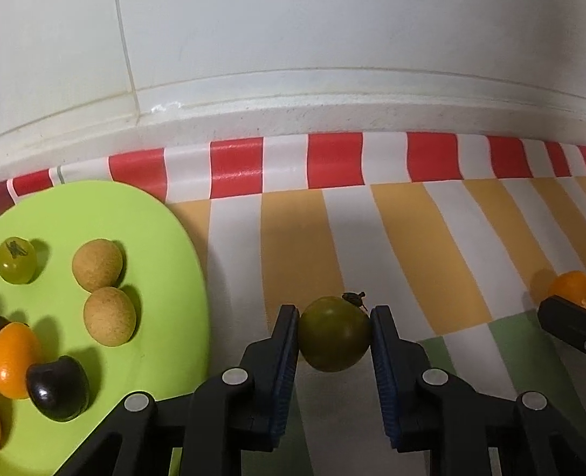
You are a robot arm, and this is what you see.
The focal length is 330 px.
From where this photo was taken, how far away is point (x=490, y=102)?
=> about 21.4 centimetres
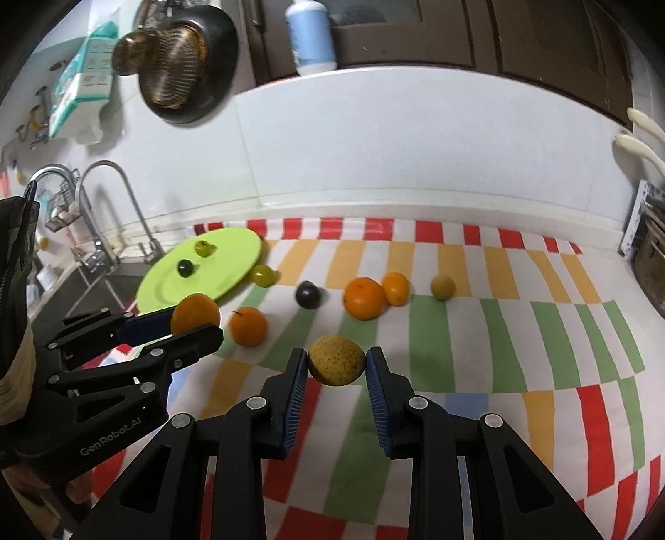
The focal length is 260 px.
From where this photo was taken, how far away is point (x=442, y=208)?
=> about 34.6 centimetres
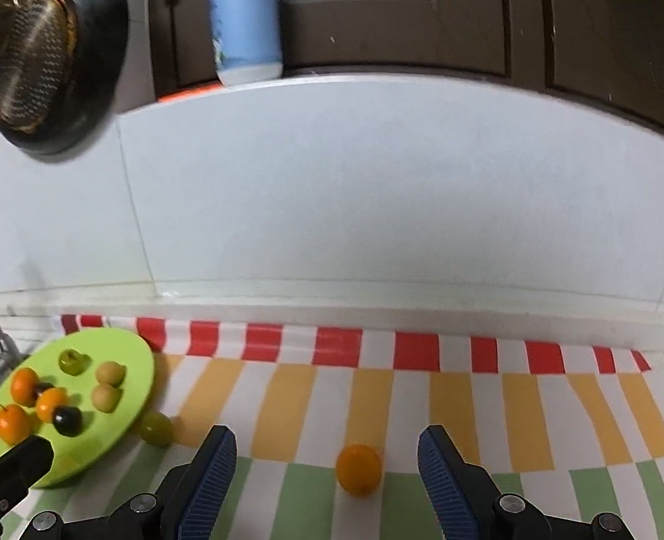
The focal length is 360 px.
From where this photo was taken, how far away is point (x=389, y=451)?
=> about 23.9 centimetres
